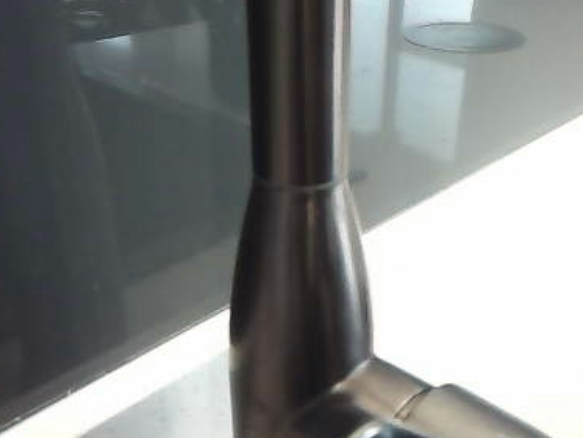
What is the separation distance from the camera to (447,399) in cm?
17.6

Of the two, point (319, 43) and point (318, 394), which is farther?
point (318, 394)

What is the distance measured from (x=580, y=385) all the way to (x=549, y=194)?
181 millimetres

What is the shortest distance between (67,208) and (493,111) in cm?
26.2

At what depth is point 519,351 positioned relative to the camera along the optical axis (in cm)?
33.0

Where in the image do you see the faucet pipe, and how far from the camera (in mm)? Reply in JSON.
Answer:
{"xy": [296, 39], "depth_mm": 156}

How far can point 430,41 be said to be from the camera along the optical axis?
1.109 ft

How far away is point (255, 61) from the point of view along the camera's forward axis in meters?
0.163

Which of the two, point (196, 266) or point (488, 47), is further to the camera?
point (488, 47)

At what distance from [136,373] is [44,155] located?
3.21 inches

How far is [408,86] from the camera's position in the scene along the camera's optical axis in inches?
13.28

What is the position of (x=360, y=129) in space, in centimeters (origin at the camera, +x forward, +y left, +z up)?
(32.1, -3.1, 4.1)

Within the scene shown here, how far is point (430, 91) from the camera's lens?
352mm

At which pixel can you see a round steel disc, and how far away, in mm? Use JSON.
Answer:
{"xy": [464, 36], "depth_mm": 358}

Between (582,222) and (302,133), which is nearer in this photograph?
(302,133)

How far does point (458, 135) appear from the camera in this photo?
1.254 ft

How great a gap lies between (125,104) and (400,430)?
13.1 centimetres

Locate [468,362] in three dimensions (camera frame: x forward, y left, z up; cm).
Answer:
(32.5, -8.1, -6.6)

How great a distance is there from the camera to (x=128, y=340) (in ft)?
0.854
